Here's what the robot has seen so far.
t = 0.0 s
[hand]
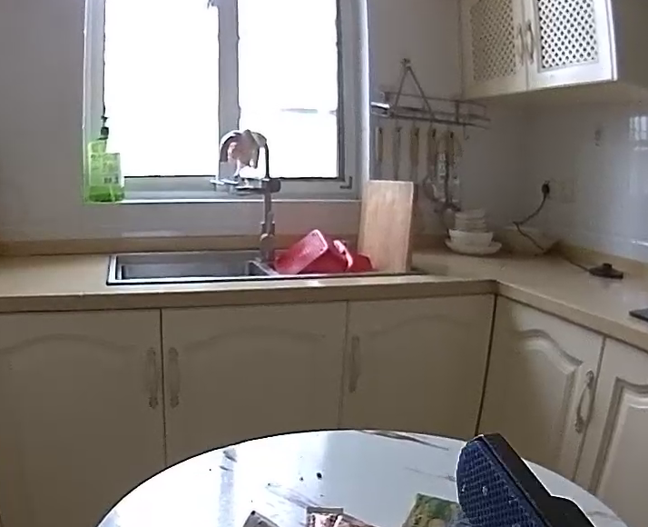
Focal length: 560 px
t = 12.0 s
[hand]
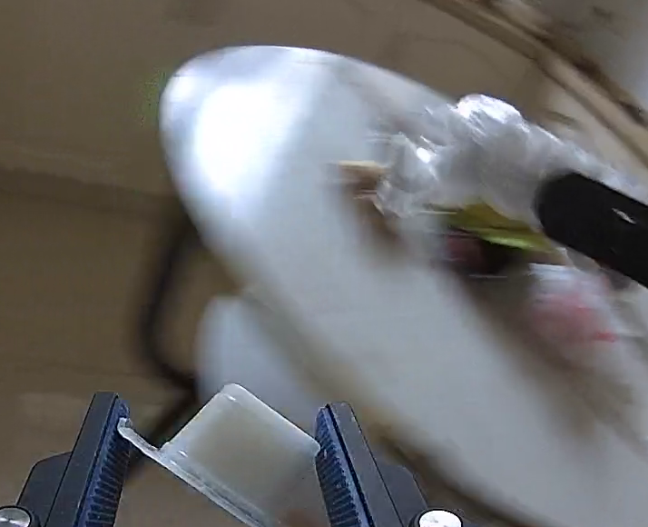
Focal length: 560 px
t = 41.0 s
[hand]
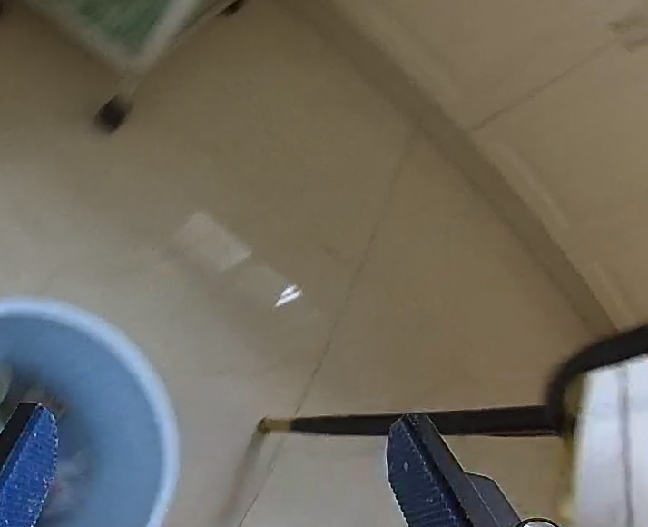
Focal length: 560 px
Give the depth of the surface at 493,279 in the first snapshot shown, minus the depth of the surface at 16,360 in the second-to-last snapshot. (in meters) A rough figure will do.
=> 0.6 meters
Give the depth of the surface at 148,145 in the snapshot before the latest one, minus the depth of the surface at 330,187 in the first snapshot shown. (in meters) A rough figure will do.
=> -0.7 meters
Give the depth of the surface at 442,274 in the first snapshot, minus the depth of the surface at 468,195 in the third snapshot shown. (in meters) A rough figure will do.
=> 0.2 meters
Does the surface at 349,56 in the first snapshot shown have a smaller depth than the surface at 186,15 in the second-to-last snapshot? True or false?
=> False
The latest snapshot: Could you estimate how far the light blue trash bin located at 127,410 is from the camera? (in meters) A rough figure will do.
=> 0.5 meters
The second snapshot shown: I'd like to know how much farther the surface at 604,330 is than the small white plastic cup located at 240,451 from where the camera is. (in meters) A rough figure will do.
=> 0.3 meters
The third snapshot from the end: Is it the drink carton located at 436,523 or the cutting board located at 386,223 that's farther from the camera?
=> The cutting board
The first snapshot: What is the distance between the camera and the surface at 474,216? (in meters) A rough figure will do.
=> 1.9 meters
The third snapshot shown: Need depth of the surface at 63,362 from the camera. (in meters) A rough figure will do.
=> 0.5 meters
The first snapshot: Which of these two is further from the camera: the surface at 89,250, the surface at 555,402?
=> The surface at 89,250
